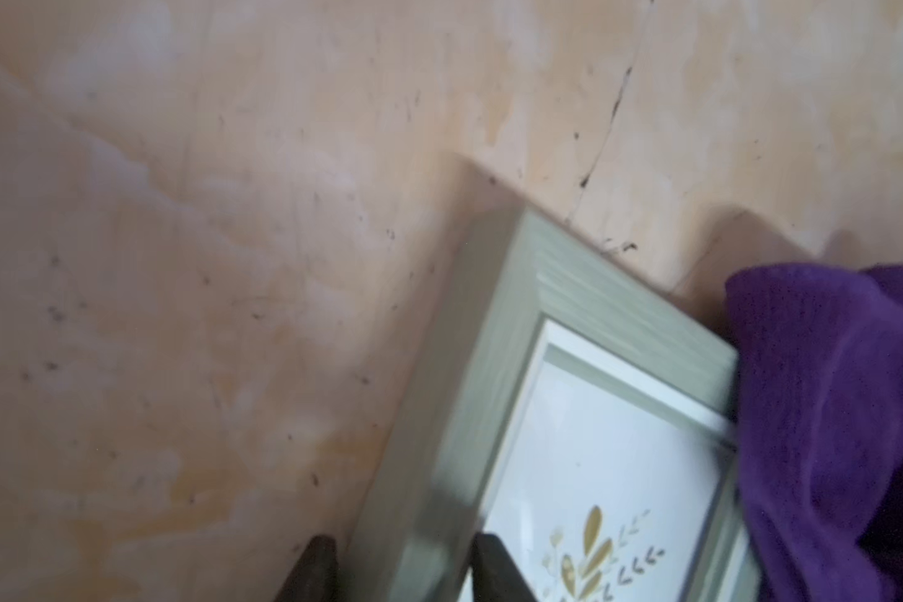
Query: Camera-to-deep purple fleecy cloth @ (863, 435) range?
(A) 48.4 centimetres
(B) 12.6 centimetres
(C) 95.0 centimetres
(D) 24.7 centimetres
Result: B
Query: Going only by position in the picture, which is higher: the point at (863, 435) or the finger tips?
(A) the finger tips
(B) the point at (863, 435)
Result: B
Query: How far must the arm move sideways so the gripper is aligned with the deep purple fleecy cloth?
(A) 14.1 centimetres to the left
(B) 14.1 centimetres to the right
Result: B
